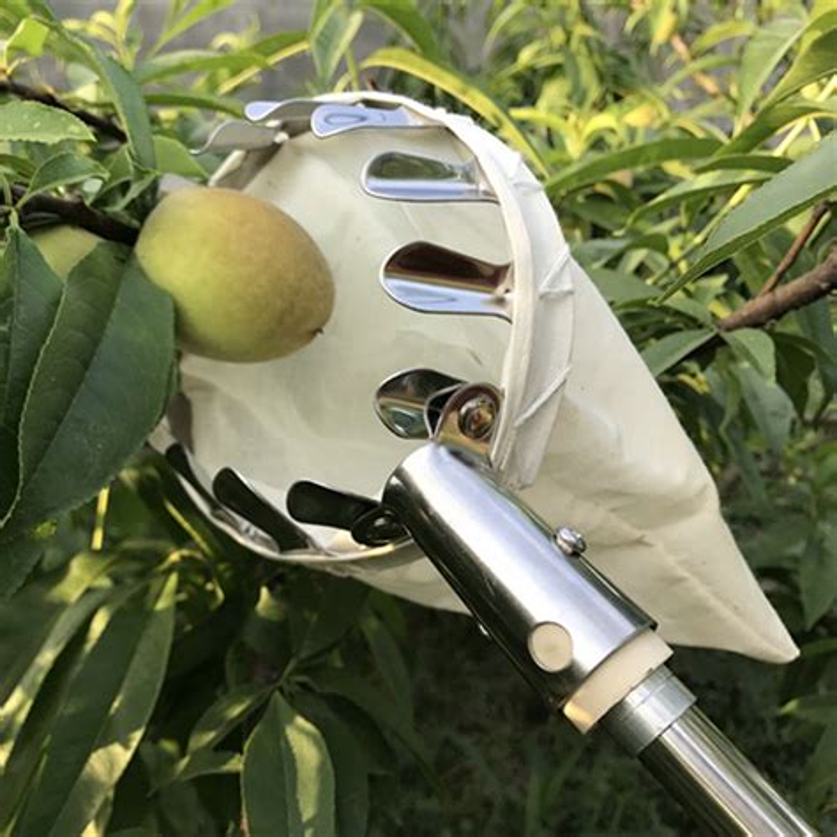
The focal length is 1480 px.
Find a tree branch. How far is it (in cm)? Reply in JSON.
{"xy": [78, 216], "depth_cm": 44.4}
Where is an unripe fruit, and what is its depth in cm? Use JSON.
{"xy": [235, 274], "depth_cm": 43.4}
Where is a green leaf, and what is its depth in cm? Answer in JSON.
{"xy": [461, 94], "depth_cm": 60.9}
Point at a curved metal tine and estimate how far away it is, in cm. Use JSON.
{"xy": [424, 179], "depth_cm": 43.4}
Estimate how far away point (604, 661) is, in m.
0.357
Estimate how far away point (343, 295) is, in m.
0.492
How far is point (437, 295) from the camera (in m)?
0.411
